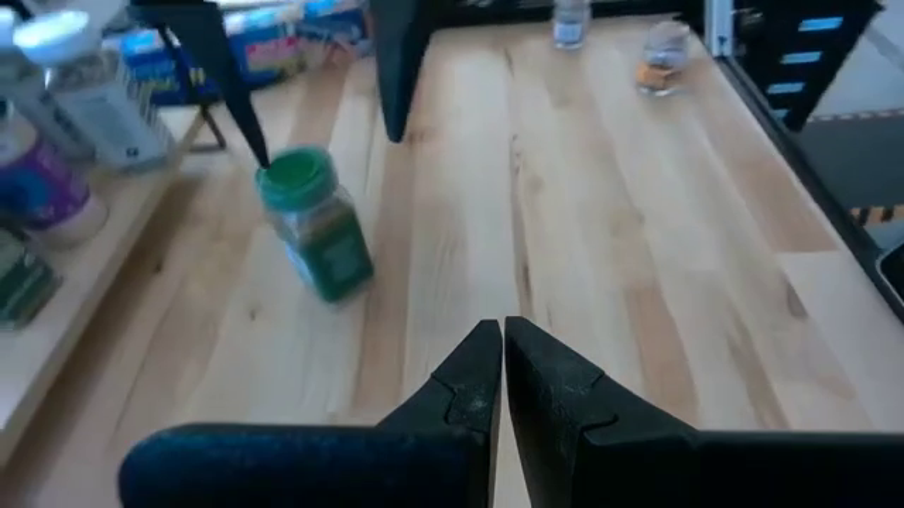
Query: Find the true width of the green-lidded jar at column 305, row 198. Measure in mm. Digits only.
Result: 45
